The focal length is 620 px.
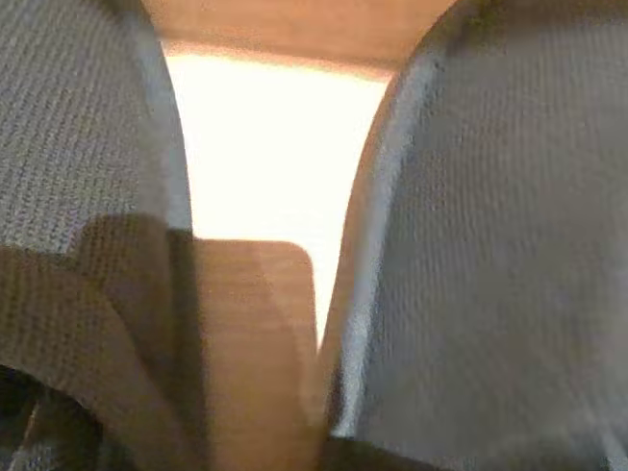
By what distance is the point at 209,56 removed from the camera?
0.155m

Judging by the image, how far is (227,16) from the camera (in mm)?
159

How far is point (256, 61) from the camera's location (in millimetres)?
156

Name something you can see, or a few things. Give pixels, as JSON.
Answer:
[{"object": "slippers", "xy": [602, 231]}]

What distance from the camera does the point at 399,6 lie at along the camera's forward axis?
0.553ft
